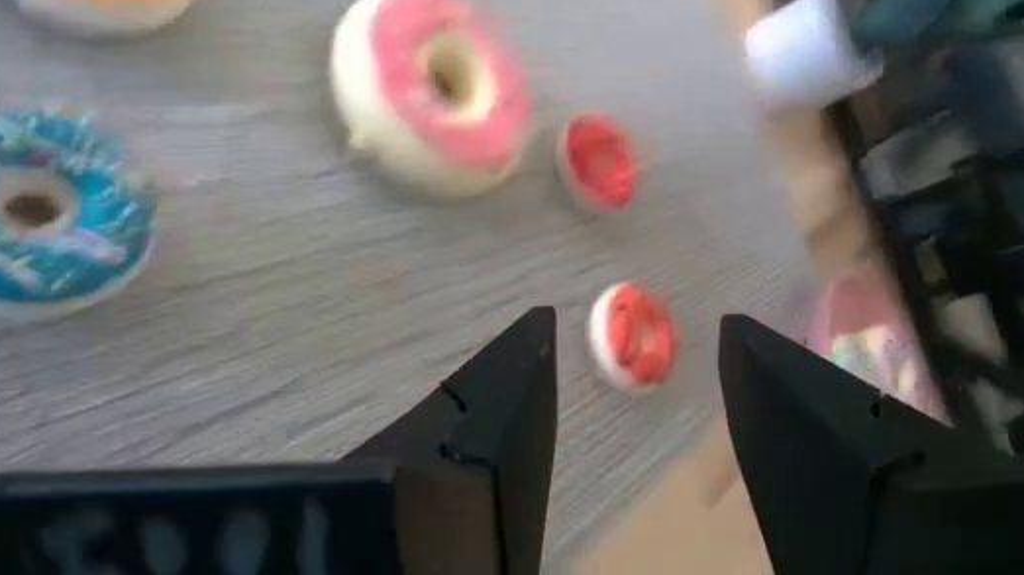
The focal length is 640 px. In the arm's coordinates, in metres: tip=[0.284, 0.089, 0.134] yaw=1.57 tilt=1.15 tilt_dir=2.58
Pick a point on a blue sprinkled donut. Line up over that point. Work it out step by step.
Blue sprinkled donut: pixel (55, 201)
Spot straight below the gripper: (274, 447)
Offset right in the picture ≈ -0.073 m
Offset up in the picture ≈ 0.044 m
Picture right, in the arm's axes = (cos(yaw), sin(yaw)) = (cos(1.57), sin(1.57)) = (0.001, 1.000)
Picture up, in the arm's axes = (-sin(yaw), cos(yaw)) = (-1.000, 0.001)
Move = offset right × picture right + offset up × picture up = -0.073 × (0.001, 1.000) + 0.044 × (-1.000, 0.001) = (-0.044, -0.073) m
Target = tip + move = (0.284, 0.089) + (-0.044, -0.073) = (0.240, 0.016) m
Distance to move = √((-0.044)² + (-0.073)²) = 0.085 m
Already lined up (within 0.02 m)? 0.085 ≥ 0.02, so no
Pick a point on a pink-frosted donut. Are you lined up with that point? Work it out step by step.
Pink-frosted donut: pixel (434, 101)
Spot straight below the gripper: (274, 447)
Offset right in the picture ≈ 0.009 m
Offset up in the picture ≈ 0.115 m
Picture right, in the arm's axes = (cos(yaw), sin(yaw)) = (cos(1.57), sin(1.57)) = (0.001, 1.000)
Picture up, in the arm's axes = (-sin(yaw), cos(yaw)) = (-1.000, 0.001)
Move = offset right × picture right + offset up × picture up = 0.009 × (0.001, 1.000) + 0.115 × (-1.000, 0.001) = (-0.115, 0.009) m
Target = tip + move = (0.284, 0.089) + (-0.115, 0.009) = (0.169, 0.098) m
Distance to move = √((-0.115)² + 0.009²) = 0.115 m
Lined up (within 0.02 m)? 0.115 ≥ 0.02, so no
